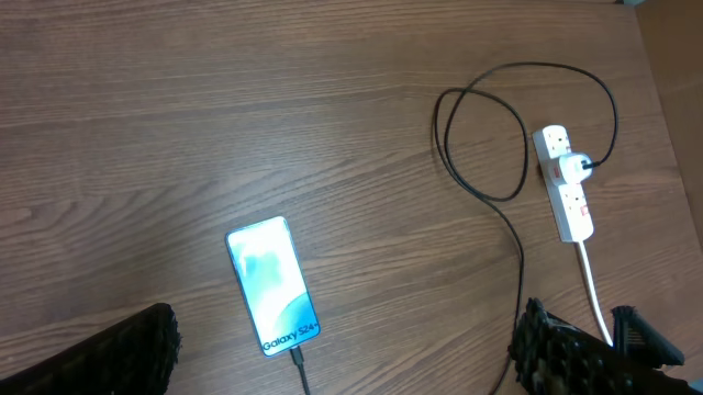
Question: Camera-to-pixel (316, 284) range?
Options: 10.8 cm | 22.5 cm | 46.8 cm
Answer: 46.8 cm

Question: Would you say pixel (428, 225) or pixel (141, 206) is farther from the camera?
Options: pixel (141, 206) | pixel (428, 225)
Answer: pixel (428, 225)

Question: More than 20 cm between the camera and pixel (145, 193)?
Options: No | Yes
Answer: Yes

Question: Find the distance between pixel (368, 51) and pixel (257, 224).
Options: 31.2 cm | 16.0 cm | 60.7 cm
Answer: 31.2 cm

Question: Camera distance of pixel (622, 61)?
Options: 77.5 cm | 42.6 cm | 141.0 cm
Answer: 77.5 cm

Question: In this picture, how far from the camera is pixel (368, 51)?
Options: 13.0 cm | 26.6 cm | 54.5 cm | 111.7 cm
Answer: 54.5 cm

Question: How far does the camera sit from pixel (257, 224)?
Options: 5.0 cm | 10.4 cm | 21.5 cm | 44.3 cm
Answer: 44.3 cm

